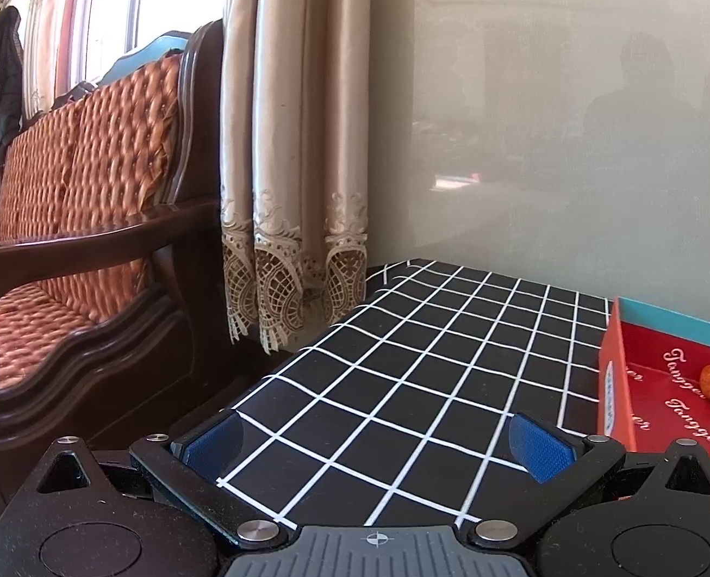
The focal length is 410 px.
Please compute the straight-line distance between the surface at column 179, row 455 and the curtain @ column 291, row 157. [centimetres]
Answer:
46.3 cm
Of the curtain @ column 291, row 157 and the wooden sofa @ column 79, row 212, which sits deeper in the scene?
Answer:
the wooden sofa
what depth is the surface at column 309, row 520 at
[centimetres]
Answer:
17.0 cm
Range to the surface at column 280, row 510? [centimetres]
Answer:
17.5 cm
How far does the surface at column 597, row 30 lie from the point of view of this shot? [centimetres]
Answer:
37.4 cm
